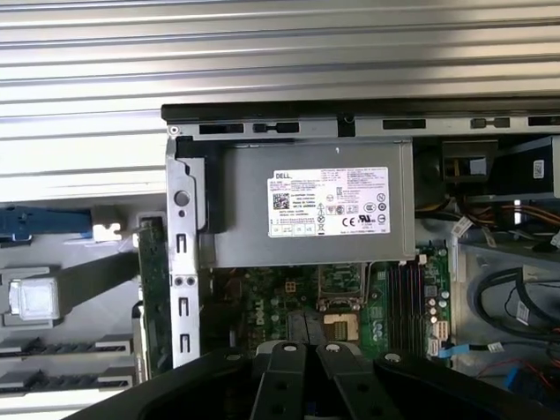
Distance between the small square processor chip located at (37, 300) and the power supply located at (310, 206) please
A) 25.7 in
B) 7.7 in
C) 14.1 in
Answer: B)
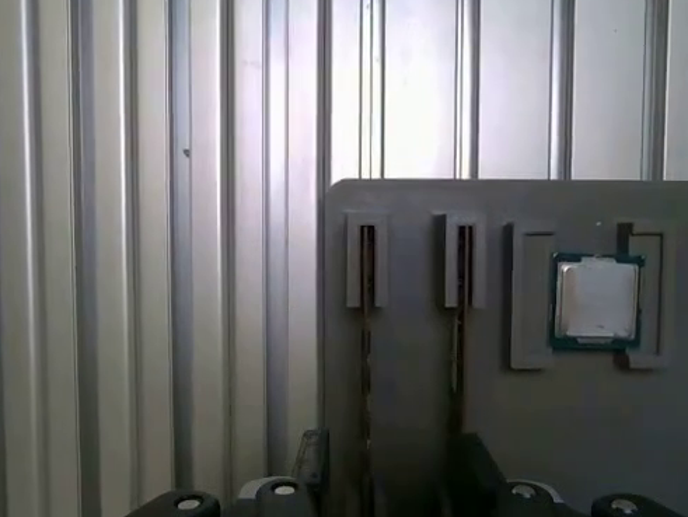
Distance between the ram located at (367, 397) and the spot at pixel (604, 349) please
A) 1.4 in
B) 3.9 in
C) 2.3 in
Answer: B)
